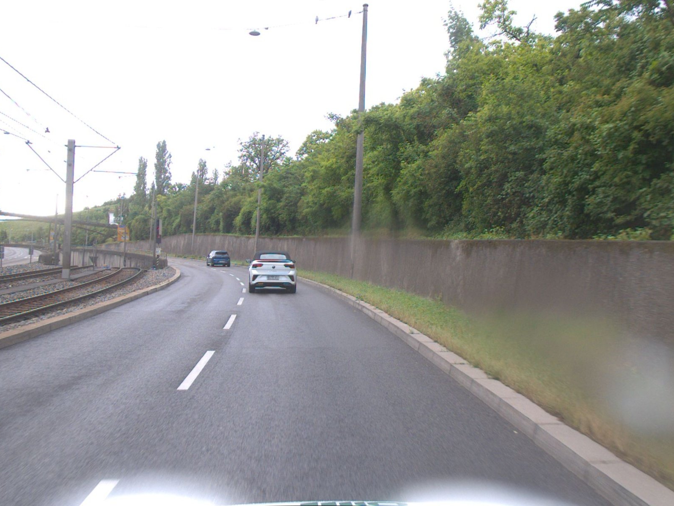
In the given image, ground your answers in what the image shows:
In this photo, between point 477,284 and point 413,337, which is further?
point 477,284

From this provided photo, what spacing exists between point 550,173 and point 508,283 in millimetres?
2450

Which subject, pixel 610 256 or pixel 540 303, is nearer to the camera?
pixel 610 256

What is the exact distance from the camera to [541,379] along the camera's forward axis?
685cm

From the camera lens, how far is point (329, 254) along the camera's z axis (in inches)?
1474

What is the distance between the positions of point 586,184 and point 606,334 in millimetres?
4433

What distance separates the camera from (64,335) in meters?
11.9

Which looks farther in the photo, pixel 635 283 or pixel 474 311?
pixel 474 311

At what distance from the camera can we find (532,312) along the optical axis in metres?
10.3

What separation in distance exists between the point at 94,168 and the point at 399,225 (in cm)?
1516

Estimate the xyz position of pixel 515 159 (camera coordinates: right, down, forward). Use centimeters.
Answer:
(392, -197, 1506)

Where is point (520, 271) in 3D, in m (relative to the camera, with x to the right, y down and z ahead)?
(2.97, 0.28, 11.08)

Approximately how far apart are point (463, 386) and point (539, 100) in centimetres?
818

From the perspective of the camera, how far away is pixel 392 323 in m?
13.6

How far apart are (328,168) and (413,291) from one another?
24.1 meters

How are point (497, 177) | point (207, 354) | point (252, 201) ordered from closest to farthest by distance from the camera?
point (207, 354) < point (497, 177) < point (252, 201)

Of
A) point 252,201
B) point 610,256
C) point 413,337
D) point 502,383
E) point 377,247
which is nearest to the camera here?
point 502,383

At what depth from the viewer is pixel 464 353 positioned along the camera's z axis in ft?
30.4

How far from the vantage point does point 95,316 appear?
15.2 metres

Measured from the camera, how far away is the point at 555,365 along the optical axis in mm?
7282

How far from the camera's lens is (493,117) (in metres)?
14.8

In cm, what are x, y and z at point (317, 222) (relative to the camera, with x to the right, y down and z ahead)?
(-143, -218, 5006)

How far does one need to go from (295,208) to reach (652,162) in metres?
44.8
